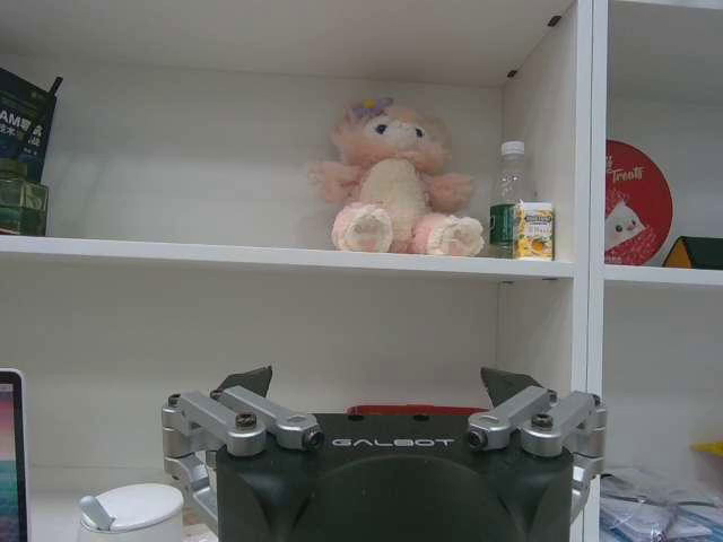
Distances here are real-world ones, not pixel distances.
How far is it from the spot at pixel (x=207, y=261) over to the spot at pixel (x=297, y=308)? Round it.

~10 inches

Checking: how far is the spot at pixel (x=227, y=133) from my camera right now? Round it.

~29 inches

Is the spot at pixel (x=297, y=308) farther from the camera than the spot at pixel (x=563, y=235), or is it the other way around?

the spot at pixel (x=297, y=308)

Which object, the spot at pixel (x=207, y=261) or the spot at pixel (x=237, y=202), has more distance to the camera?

the spot at pixel (x=237, y=202)

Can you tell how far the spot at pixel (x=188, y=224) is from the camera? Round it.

~29 inches

